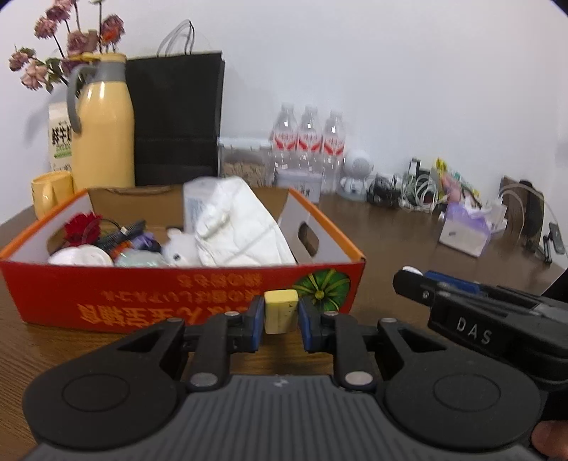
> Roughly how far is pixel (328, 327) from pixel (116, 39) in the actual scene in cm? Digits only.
62.0
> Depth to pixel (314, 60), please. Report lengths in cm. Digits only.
57.7
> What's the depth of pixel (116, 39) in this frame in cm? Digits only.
34.6
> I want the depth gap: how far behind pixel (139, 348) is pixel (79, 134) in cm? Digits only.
27.7
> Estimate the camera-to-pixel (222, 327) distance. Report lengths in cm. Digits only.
8.9
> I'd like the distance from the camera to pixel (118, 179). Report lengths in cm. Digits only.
43.5
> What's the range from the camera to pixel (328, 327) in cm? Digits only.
10.3
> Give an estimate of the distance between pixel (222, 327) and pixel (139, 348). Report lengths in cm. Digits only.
3.1
